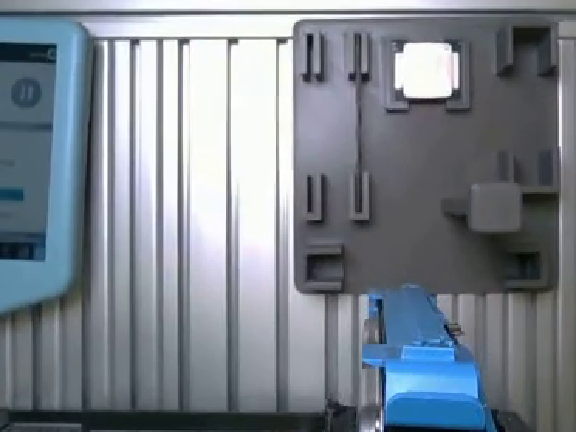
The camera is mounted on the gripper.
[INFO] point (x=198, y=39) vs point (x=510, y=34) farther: point (x=198, y=39)
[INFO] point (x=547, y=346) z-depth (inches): 18.5
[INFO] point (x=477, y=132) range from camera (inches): 18.3
